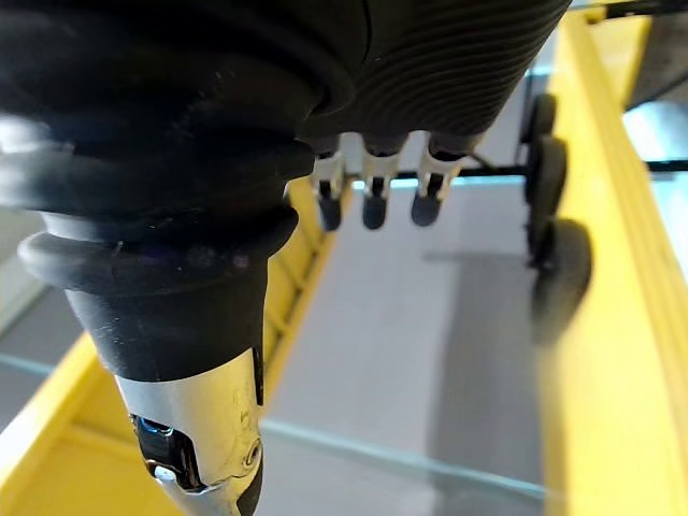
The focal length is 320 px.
Question: So how far away from us is the surface at (343, 98) in this picture? No need to be exact.
Answer: Close to 7 centimeters.

Question: Tell me how far into the scene the surface at (488, 47) sits, measured from the camera. No need to be exact.
Answer: I'd say 8 centimeters.

Question: What's the depth of the surface at (190, 442) in this frame? No need to be exact.
Answer: It's about 7 centimeters away.

Question: Tell me how far into the scene the surface at (219, 295) sits, measured from the camera. No need to be exact.
Answer: Depth: 6 centimeters.

Question: From this vantage point, how far off is the surface at (246, 300)? No need to be exact.
Answer: Maybe 7 centimeters.

Question: What's the distance from my viewpoint to the surface at (428, 96)? No need to be exact.
Answer: I'd estimate 9 centimeters.

Question: is the surface at (397, 30) closer than 3.3 centimeters to the camera
Answer: no

Question: Please compute the straight-line distance between the surface at (488, 47) and the surface at (397, 30). No need to be exact.
Answer: It's about 3 centimeters.

